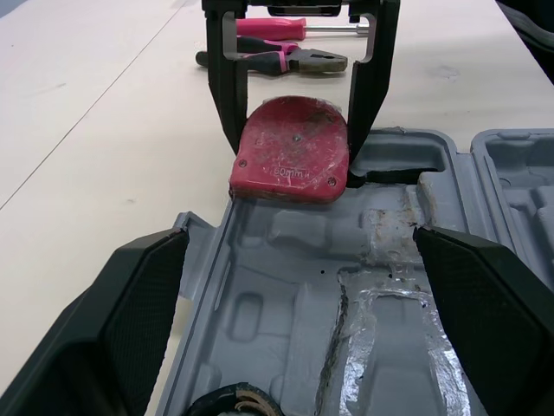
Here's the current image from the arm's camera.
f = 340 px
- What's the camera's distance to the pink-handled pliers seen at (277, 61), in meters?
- Roughly 0.308 meters.
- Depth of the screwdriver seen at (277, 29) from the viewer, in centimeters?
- Around 36.0 centimeters.
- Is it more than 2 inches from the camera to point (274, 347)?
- Yes.
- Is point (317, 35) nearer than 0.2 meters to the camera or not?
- No.
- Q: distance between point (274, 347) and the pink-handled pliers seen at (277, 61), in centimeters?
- It's about 25.6 centimeters.
